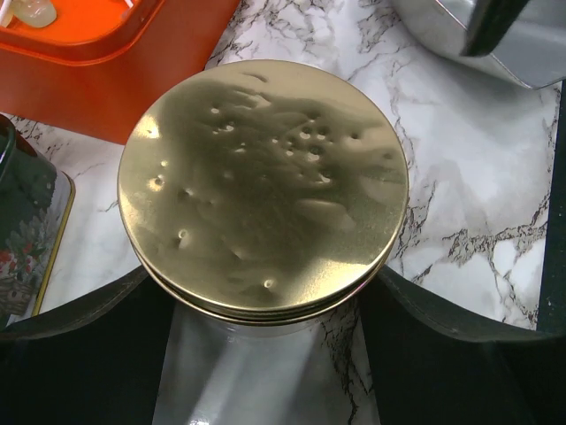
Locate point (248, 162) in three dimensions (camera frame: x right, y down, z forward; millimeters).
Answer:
(-10, -15, 96)

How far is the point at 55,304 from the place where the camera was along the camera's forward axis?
0.146 metres

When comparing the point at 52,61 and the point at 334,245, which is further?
the point at 52,61

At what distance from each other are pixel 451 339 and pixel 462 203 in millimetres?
121

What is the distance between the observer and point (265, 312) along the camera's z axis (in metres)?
0.081

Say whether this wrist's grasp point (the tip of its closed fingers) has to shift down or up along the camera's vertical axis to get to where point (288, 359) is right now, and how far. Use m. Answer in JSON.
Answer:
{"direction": "down", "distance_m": 0.038}

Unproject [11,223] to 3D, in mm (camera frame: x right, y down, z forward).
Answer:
(-103, 3, 128)

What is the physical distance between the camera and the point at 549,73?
0.165m

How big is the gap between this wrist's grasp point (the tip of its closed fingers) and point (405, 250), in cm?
6.2

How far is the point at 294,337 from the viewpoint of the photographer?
0.464 ft

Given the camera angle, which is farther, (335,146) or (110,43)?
(110,43)

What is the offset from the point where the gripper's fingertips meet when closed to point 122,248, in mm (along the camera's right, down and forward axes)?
(-67, -4, 7)

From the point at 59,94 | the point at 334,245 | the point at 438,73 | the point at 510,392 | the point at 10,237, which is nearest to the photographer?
the point at 510,392

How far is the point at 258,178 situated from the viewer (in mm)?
94

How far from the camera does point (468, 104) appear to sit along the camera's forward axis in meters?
0.192

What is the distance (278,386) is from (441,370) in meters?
0.083

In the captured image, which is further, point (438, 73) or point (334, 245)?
point (438, 73)

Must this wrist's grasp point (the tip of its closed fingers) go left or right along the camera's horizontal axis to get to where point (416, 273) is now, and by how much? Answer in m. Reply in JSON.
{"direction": "right", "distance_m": 0.065}

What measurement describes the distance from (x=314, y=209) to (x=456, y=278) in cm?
9.6

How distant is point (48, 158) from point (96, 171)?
0.028m

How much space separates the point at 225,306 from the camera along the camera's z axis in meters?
0.081

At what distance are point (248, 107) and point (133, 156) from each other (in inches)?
1.40

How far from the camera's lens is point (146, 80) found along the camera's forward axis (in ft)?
0.497

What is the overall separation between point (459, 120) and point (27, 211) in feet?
0.688

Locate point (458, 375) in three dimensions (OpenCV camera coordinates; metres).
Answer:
(0.031, 0.028, 0.061)

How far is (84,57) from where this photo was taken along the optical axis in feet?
0.426

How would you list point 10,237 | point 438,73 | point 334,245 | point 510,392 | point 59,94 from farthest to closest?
point 438,73
point 59,94
point 10,237
point 334,245
point 510,392
